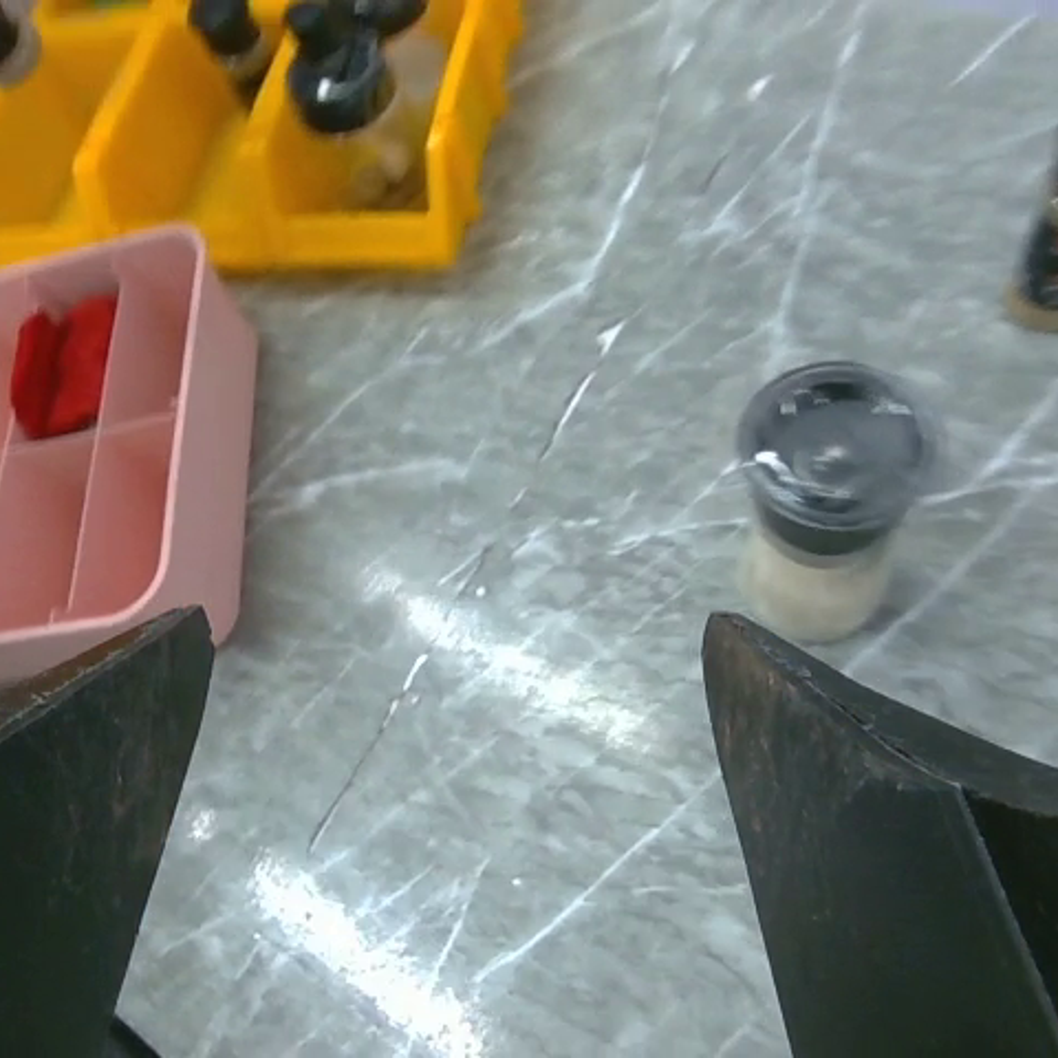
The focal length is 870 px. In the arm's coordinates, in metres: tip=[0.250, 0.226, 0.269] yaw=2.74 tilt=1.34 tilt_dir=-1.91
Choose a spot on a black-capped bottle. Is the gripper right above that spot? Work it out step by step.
Black-capped bottle: at (344, 93)
Going straight down, the gripper lands at: (642, 822)
Offset right in the picture ≈ -0.114 m
Offset up in the picture ≈ 0.356 m
Picture right, in the arm's axes = (cos(yaw), sin(yaw)) = (cos(2.74), sin(2.74)) = (-0.920, 0.391)
Picture up, in the arm's axes = (-sin(yaw), cos(yaw)) = (-0.391, -0.920)
Move = offset right × picture right + offset up × picture up = -0.114 × (-0.920, 0.391) + 0.356 × (-0.391, -0.920) = (-0.034, -0.372) m
Target = tip + move = (0.250, 0.226) + (-0.034, -0.372) = (0.216, -0.146) m
Distance to move = √((-0.034)² + (-0.372)²) = 0.374 m
Lined up (within 0.02 m)? 0.374 ≥ 0.02, so no
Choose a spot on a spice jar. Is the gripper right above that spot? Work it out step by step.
Spice jar: at (834, 435)
Going straight down, the gripper lands at: (642, 822)
Offset right in the picture ≈ 0.087 m
Offset up in the picture ≈ 0.102 m
Picture right, in the arm's axes = (cos(yaw), sin(yaw)) = (cos(2.74), sin(2.74)) = (-0.920, 0.391)
Picture up, in the arm's axes = (-sin(yaw), cos(yaw)) = (-0.391, -0.920)
Move = offset right × picture right + offset up × picture up = 0.087 × (-0.920, 0.391) + 0.102 × (-0.391, -0.920) = (-0.120, -0.060) m
Target = tip + move = (0.250, 0.226) + (-0.120, -0.060) = (0.130, 0.166) m
Distance to move = √((-0.120)² + (-0.060)²) = 0.134 m
Lined up (within 0.02 m)? 0.134 ≥ 0.02, so no
